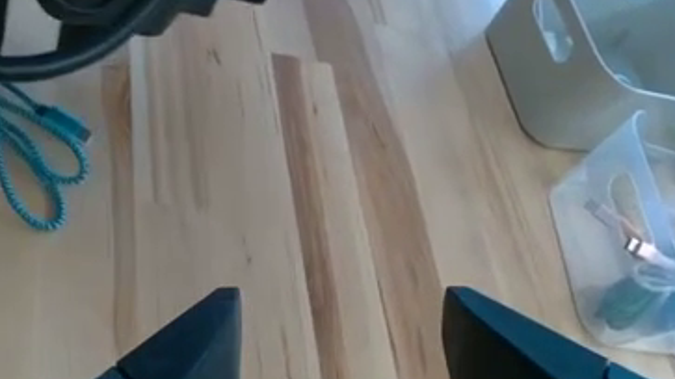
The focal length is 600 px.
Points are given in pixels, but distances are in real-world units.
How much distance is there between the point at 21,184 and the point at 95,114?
0.06 m

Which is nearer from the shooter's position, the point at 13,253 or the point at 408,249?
the point at 13,253

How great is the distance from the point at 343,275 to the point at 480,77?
0.23 meters

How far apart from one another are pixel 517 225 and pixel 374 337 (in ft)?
0.49

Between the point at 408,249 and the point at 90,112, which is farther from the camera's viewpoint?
the point at 408,249

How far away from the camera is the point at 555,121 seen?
1.468ft

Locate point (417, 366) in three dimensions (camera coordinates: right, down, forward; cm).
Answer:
(4.2, 9.5, 32.3)

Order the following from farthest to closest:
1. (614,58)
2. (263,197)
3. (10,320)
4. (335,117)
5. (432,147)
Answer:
(614,58), (432,147), (335,117), (263,197), (10,320)

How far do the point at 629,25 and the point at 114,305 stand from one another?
497mm

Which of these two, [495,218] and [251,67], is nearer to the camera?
[251,67]

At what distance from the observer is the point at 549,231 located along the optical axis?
429 mm

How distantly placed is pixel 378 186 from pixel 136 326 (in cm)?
17.1

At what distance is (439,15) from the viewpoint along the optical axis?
0.49 m

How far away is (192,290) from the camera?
28.3cm

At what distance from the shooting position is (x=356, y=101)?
39.8 centimetres

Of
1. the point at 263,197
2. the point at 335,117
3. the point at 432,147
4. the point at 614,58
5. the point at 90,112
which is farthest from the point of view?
the point at 614,58

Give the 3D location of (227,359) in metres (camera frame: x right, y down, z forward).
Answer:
(-0.016, 0.025, 0.088)

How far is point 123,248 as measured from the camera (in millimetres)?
277

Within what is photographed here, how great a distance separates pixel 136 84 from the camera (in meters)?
0.32

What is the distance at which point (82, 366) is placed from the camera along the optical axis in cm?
24.4

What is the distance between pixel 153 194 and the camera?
29.7 centimetres

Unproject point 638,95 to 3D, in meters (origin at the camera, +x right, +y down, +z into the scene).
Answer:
(0.194, -0.061, 0.406)

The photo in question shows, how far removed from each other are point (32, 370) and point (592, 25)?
50.9 centimetres
